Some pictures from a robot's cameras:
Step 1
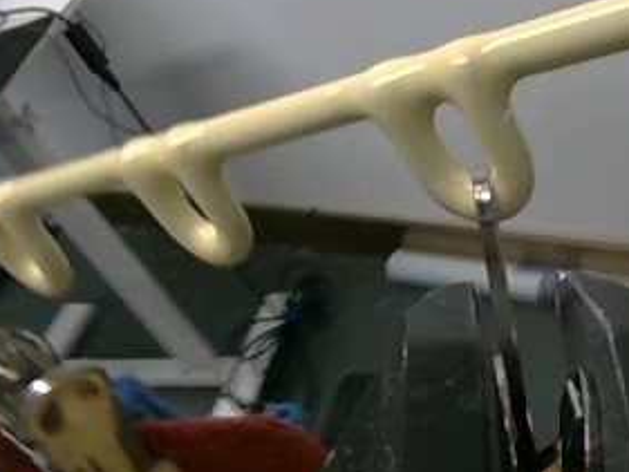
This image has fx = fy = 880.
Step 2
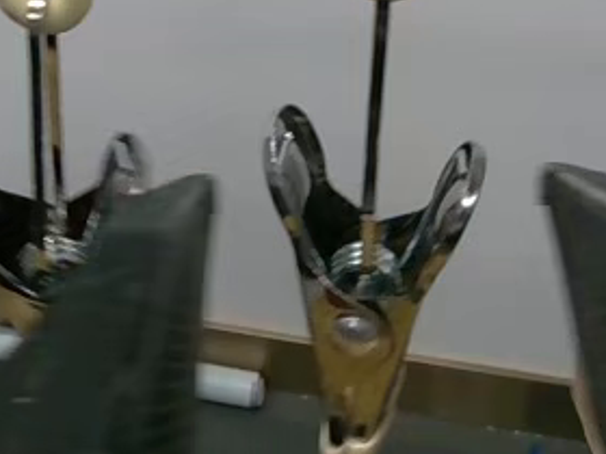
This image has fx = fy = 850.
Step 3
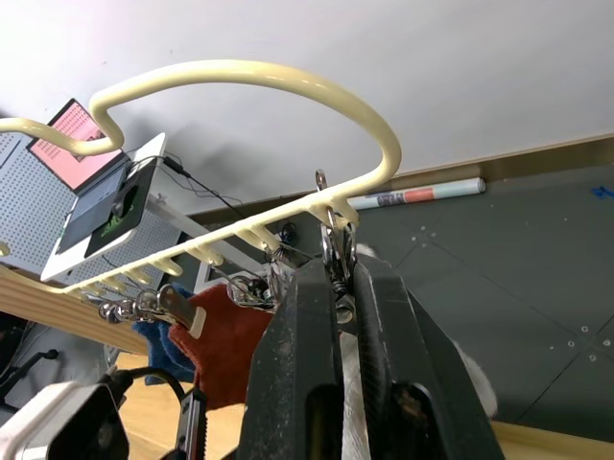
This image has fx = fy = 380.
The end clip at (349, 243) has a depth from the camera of 9.6 centimetres.
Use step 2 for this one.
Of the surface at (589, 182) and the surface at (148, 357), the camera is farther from the surface at (589, 182).
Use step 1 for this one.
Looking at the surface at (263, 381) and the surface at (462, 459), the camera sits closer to the surface at (462, 459).
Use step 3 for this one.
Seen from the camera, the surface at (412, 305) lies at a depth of 7.2 centimetres.
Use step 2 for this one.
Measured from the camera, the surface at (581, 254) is 9.5 centimetres away.
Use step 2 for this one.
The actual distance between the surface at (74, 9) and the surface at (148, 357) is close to 11.6 centimetres.
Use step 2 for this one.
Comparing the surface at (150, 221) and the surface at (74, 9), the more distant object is the surface at (74, 9).
